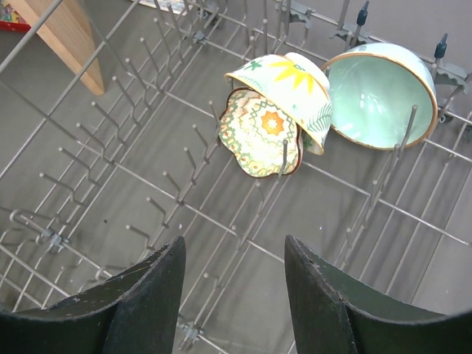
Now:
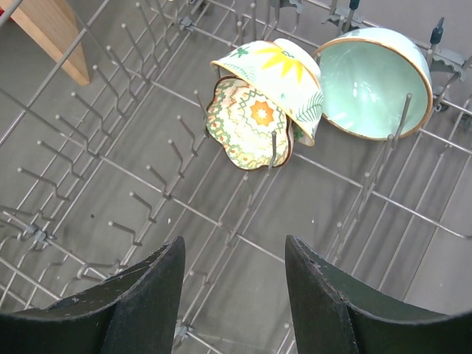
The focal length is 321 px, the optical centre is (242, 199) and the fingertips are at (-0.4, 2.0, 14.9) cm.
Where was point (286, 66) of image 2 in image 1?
[297, 78]
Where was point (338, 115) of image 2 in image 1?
[345, 126]
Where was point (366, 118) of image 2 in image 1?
[372, 128]
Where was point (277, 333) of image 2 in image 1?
[285, 337]
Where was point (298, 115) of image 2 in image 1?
[309, 125]
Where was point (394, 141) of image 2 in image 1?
[400, 151]
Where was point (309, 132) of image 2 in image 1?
[319, 141]
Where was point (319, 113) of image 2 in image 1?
[328, 123]
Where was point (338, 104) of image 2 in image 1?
[346, 115]
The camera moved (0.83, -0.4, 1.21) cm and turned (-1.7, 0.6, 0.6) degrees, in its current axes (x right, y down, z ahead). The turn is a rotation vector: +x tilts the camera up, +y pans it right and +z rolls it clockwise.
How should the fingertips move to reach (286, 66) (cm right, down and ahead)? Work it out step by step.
Same point in image 1: (297, 78)
Lens distortion: small
Without the rotation = (297, 78) rotated by (1.7, -0.6, -0.6) degrees = (293, 67)
Shift in x = 293 - 286 = 7 px, too small to triangulate
Estimated depth: about 26.0 cm
Right of the camera = (x - centre x) * depth / focal length = (286 - 242) * 26.0 / 321 = 3.6 cm
Down from the camera = (y - centre y) * depth / focal length = (66 - 199) * 26.0 / 321 = -10.8 cm
From the fingertips = (right, down, depth) - fingertips = (3.6, -10.8, 26.0) - (-0.4, 2.0, 14.9) = (4.0, -12.8, 11.1) cm
Would the fingertips close on that exact spot? no
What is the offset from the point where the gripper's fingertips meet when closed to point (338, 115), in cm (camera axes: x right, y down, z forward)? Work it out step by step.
Same point in image 1: (345, 126)
Lens distortion: small
Without the rotation = (345, 126) rotated by (1.7, -0.6, -0.6) degrees = (341, 115)
Shift in x = 341 - 338 = 3 px, too small to triangulate
Estimated depth: about 35.5 cm
Right of the camera = (x - centre x) * depth / focal length = (338 - 242) * 35.5 / 321 = 10.6 cm
Down from the camera = (y - centre y) * depth / focal length = (115 - 199) * 35.5 / 321 = -9.3 cm
From the fingertips = (right, down, depth) - fingertips = (10.6, -9.3, 35.5) - (-0.4, 2.0, 14.9) = (11.0, -11.3, 20.6) cm
Would the fingertips close on that exact spot? no
